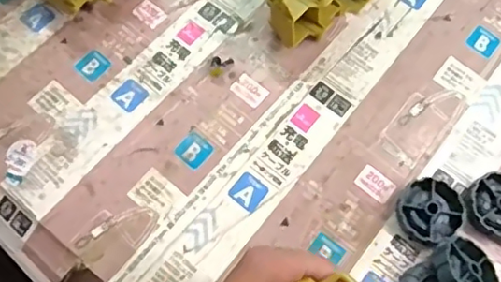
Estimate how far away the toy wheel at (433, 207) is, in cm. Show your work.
Edge pixels: (429, 177), (429, 247)
Real size ≈ 4.3 cm
Size in pixels = 247 - 177 = 70 px
Focal length ≈ 570 px
Distance = focal length × real size / size in pixels = 570 × 4.3 / 70 = 35.0 cm
